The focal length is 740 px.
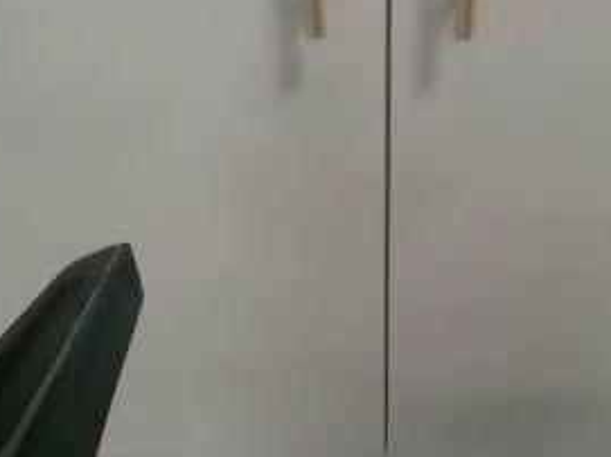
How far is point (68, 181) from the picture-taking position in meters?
0.477

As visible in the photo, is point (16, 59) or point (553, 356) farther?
point (553, 356)

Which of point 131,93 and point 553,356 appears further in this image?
point 553,356

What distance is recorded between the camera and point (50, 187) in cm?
48.3

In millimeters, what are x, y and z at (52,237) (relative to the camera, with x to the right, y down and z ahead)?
(-168, 7, 511)

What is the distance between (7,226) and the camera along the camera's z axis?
0.508 m

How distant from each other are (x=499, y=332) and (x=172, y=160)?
0.257 m

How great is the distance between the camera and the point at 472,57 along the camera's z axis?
0.399 meters

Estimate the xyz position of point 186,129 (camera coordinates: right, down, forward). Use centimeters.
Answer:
(-6.8, -5.7, 44.1)

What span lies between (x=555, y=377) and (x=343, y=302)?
0.590 ft

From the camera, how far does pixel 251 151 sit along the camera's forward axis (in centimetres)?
44.7

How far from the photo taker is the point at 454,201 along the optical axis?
456 millimetres

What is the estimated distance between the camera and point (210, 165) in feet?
1.493

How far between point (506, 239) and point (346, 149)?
4.83 inches

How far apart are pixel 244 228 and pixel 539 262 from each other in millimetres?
195

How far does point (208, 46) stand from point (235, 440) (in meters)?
0.360

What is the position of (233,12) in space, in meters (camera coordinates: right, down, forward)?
(-0.036, -0.111, 0.396)

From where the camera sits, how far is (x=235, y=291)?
51.7 cm

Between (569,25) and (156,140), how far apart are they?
0.239 m

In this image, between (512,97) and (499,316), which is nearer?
(512,97)

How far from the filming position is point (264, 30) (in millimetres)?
400
